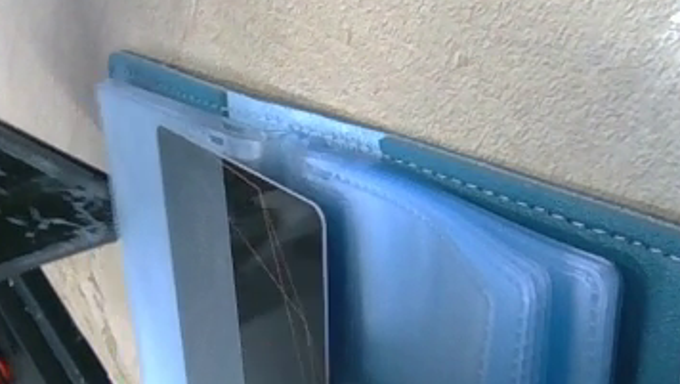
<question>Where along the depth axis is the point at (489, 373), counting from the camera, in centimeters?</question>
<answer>11.1 cm</answer>
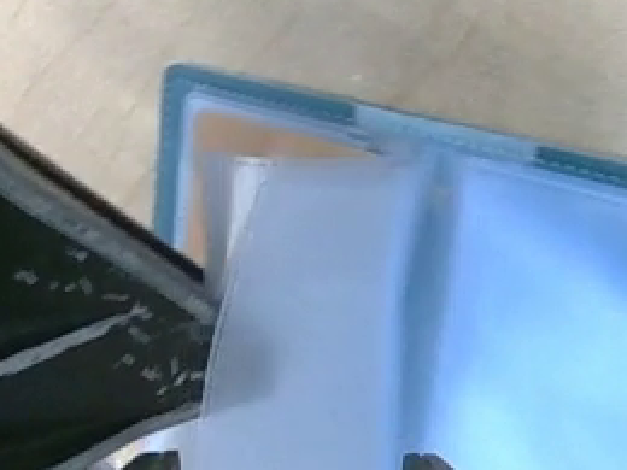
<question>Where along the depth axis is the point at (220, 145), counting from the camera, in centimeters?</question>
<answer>25.6 cm</answer>
